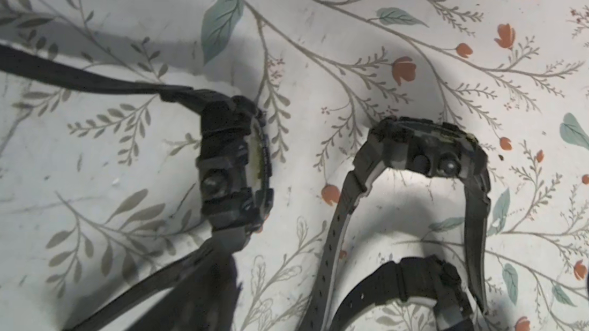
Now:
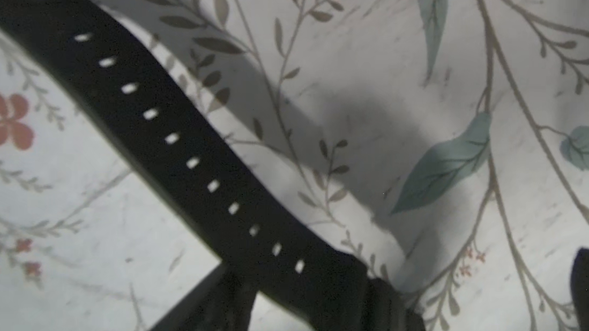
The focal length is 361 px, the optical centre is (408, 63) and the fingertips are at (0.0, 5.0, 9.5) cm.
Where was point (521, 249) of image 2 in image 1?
[303, 45]
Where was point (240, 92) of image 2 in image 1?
[63, 41]
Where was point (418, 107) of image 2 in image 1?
out of view
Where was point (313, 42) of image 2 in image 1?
out of view
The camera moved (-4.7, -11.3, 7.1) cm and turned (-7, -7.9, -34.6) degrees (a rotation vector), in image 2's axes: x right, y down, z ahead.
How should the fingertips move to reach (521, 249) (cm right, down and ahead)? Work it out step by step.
Match in image 1: (303, 45)
Lens distortion: small
Corrected for the turn = (303, 45) rotated by (7, 7.9, 34.6) degrees = (392, -38)
Shift in y = -38 - 249 = -287 px
Pixels from centre = -38 - 63 = -101 px
Depth = (focal length * move down - pixels from centre * move ahead) / shift = (361 * (-11.3) - (-101) * 7.1) / (-287) = (-4079.3 - (-717.1)) / (-287) = -3362.2 / (-287) = 11.7 cm
Right of the camera: about 3.7 cm
Down from the camera: about 5.7 cm
From the fingertips = (right, down, depth) - fingertips = (3.7, 5.7, 11.7) - (0.0, 5.0, 9.5) = (3.7, 0.7, 2.2) cm
Would the fingertips close on that exact spot? no
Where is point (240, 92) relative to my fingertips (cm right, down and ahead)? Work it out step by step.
Match in image 1: (63, 41)
Lens distortion: small
Corrected for the turn = (63, 41) rotated by (7, 7.9, 34.6) degrees = (211, -165)
Shift in y = -165 - 92 = -257 px
Pixels from centre = -165 - 63 = -228 px
Depth = (focal length * move down - pixels from centre * move ahead) / shift = (361 * (-11.3) - (-228) * 7.1) / (-257) = (-4079.3 - (-1618.8)) / (-257) = -2460.5 / (-257) = 9.6 cm
Right of the camera = (x - centre x) * depth / focal length = (240 - 408) * 9.6 / 361 = -4.5 cm
Down from the camera = (y - centre y) * depth / focal length = (92 - 63) * 9.6 / 361 = 0.8 cm
From the fingertips = (right, down, depth) - fingertips = (-4.5, 0.8, 9.6) - (0.0, 5.0, 9.5) = (-4.5, -4.2, 0.1) cm
Would the fingertips close on that exact spot? no
